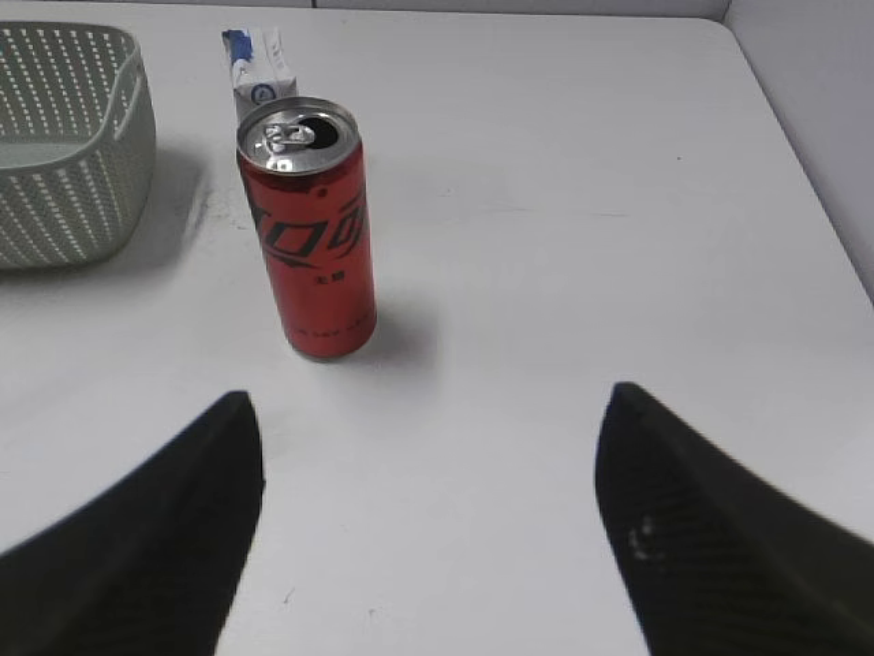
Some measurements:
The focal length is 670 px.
| finger alignment to the can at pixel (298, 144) | left: 5.4 cm, then up: 1.6 cm |
| TCP to the can along tool axis | 19.1 cm |
